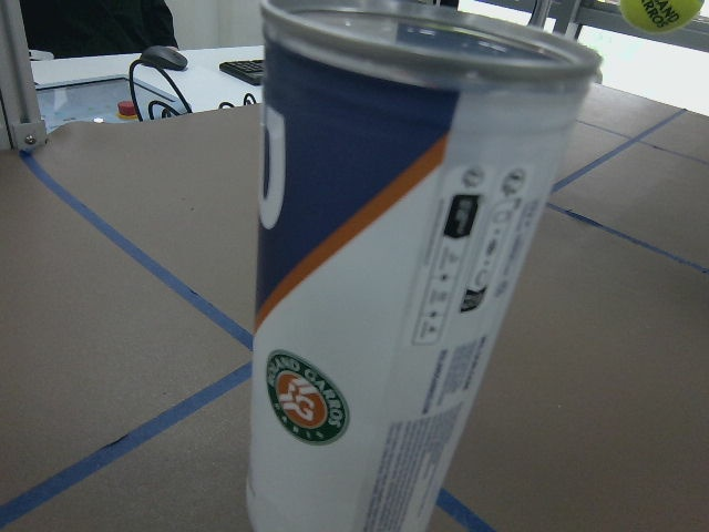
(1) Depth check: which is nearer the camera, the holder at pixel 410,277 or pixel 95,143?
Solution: holder at pixel 410,277
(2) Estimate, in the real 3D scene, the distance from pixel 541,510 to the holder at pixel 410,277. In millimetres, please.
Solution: 204
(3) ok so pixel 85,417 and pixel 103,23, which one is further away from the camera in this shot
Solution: pixel 103,23
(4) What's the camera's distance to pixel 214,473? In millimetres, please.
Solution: 248
